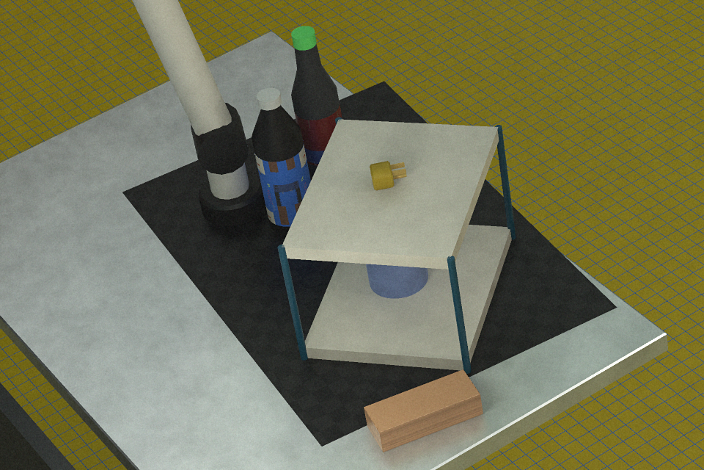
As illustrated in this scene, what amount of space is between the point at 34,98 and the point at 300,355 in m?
1.894

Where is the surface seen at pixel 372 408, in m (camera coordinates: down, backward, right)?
(0.200, -2.639, 0.023)

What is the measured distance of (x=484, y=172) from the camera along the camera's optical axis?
273.1cm

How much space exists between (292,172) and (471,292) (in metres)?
0.287

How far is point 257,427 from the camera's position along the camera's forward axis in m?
2.690

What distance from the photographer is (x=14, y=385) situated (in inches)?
152.34

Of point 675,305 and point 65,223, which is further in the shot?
point 675,305

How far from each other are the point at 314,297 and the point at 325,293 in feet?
0.093

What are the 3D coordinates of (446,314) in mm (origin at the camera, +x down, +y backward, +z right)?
(96, -2770, 115)

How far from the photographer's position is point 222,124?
291.3 centimetres

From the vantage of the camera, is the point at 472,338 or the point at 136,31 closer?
the point at 472,338

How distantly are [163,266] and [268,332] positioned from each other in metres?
0.207

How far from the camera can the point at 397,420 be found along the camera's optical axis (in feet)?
8.587

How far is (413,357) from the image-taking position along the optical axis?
2.722 meters

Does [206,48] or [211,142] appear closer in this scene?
[211,142]

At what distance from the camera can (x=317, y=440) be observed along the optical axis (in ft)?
8.717

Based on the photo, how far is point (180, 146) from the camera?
124.01 inches
